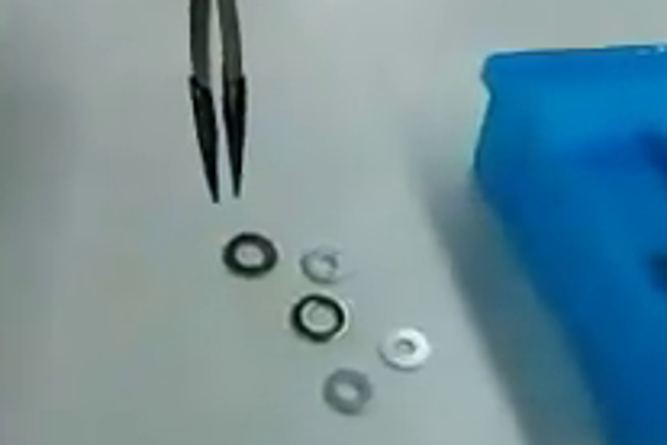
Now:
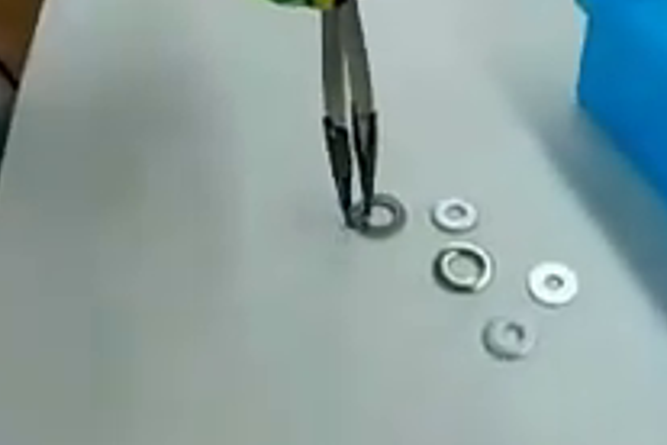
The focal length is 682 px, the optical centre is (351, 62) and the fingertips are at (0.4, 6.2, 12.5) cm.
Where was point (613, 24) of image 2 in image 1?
[516, 104]
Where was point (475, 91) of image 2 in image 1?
[374, 144]
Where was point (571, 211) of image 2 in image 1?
[440, 281]
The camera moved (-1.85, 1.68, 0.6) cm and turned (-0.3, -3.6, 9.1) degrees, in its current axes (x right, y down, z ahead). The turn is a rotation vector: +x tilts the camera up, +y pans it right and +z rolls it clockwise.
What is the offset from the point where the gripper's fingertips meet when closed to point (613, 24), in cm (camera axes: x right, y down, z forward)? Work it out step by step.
Same point in image 1: (516, 104)
Lens distortion: too large to triangulate
Depth by eye: about 23.2 cm
Right of the camera: about 9.4 cm
Down from the camera: about -1.4 cm
Offset = (right, down, depth) - fingertips = (9.4, -1.4, 23.2) - (0.4, 6.2, 12.5) = (9.0, -7.6, 10.7) cm
Is that point where the fingertips would close? no
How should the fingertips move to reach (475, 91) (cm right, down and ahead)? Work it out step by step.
Same point in image 1: (374, 144)
Lens distortion: small
Without the rotation = (374, 144) rotated by (0.3, 3.6, -9.1) degrees = (429, 133)
Parallax in x = 429 - 475 = -46 px
Pixels from centre = 429 - 351 = 78 px
Depth = (focal length * move right - pixels from centre * move ahead) / parallax = (682 * (-1.85) - 78 * 0.6) / (-46) = (-1261.7 - 46.8) / (-46) = -1308.5 / (-46) = 28.4 cm
Right of the camera = (x - centre x) * depth / focal length = (475 - 351) * 28.4 / 682 = 5.2 cm
Down from the camera = (y - centre y) * depth / focal length = (91 - 62) * 28.4 / 682 = 1.2 cm
Offset = (right, down, depth) - fingertips = (5.2, 1.2, 28.4) - (0.4, 6.2, 12.5) = (4.8, -5.0, 15.9) cm
Is that point where the fingertips would close? no
